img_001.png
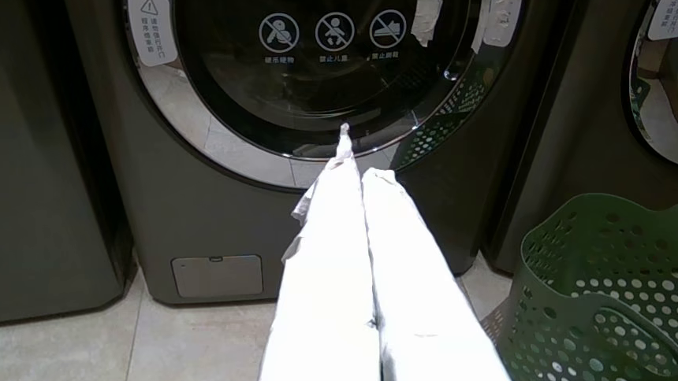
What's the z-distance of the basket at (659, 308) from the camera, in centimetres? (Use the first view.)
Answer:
85.9 cm
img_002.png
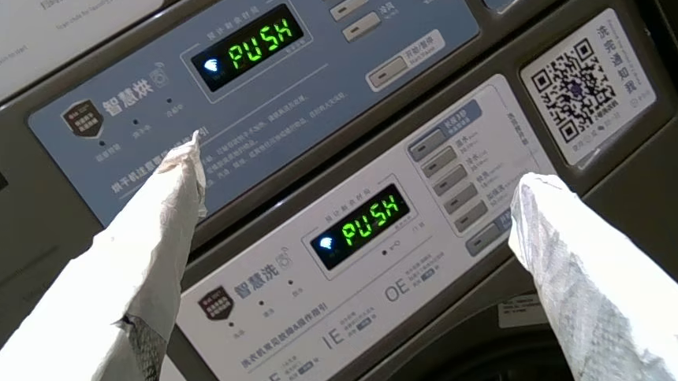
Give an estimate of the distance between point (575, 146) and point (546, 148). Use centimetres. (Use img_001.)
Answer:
4.5 cm
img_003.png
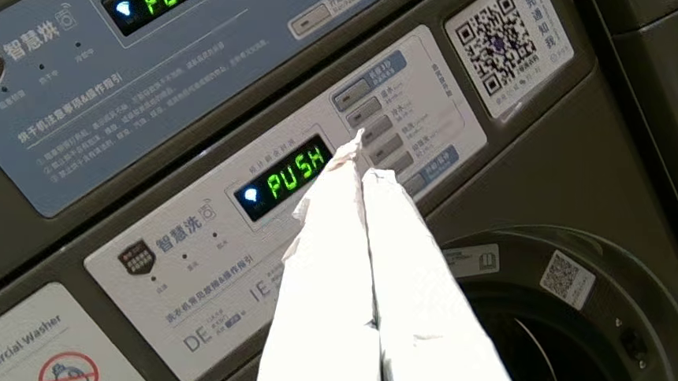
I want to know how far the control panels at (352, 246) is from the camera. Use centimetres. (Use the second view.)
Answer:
34.2 cm
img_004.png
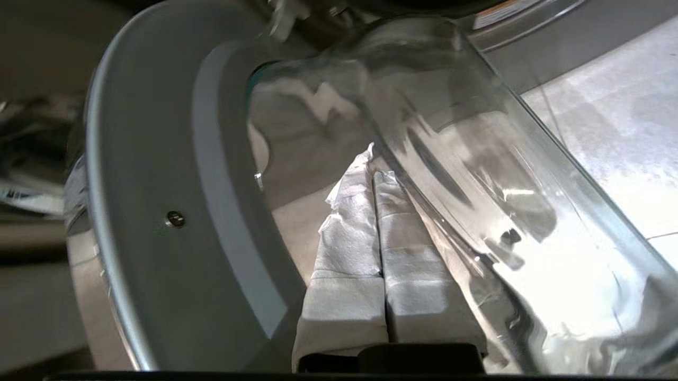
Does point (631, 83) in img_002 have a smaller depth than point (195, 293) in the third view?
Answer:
no
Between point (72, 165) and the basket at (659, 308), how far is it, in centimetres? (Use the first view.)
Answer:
96.4 cm
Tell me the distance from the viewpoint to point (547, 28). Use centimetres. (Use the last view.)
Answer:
55.4 cm
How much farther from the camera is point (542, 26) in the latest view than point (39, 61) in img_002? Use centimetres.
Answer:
26.4 cm
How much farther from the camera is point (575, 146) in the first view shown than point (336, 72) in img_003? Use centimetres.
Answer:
53.4 cm
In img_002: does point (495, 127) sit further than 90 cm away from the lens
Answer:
no
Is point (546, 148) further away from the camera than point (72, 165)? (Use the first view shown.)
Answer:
yes
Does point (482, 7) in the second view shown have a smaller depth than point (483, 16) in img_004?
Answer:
yes
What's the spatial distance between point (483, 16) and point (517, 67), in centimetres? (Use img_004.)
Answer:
16.7 cm
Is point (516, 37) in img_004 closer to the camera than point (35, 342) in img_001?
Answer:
yes
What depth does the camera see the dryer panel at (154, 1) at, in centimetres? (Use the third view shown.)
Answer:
29.8 cm
